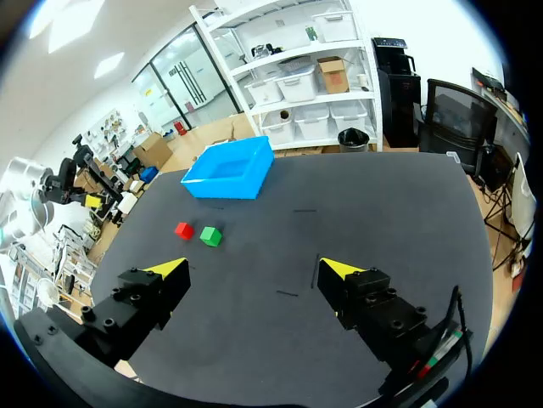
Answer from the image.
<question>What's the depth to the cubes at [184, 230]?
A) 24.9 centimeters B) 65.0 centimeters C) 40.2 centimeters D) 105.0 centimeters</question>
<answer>C) 40.2 centimeters</answer>
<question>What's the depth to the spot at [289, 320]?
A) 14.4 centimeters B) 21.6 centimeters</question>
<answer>B) 21.6 centimeters</answer>
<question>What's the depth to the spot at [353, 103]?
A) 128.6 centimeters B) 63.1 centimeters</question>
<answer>A) 128.6 centimeters</answer>
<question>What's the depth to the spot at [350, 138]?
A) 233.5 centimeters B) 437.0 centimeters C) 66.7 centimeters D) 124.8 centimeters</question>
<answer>D) 124.8 centimeters</answer>
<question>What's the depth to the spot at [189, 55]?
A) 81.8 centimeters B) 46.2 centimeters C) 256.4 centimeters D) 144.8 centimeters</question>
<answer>C) 256.4 centimeters</answer>
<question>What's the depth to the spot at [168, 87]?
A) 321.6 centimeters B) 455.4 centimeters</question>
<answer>A) 321.6 centimeters</answer>
